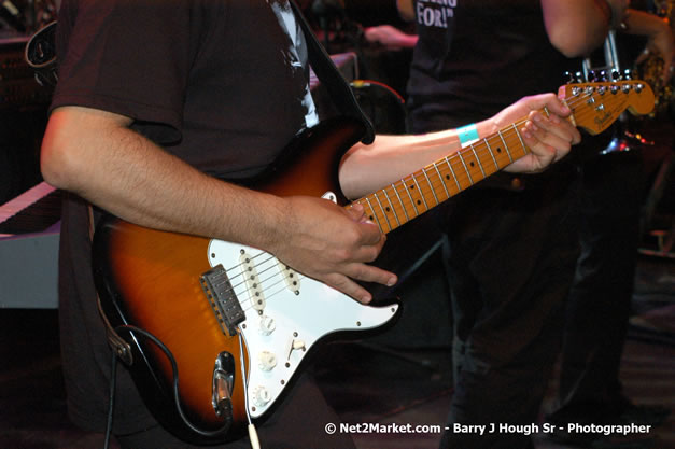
Planning a pinch grasp: is the maple guitar neck narrower than the 0.12 m finger gap? Yes or no?
Yes
the white pickguard, width
In metres, please.
0.20 m
How long is the sunburst electric guitar, as best you can tell? In metres, please.
0.81 m
What is the distance between the camera and the white pickguard? In metres, please.
1.64 m
how long is the thing, the guitar bridge
In metres, please.
0.10 m
Which is farther from the spot the photo was taken from, the guitar bridge or the maple guitar neck?
The maple guitar neck
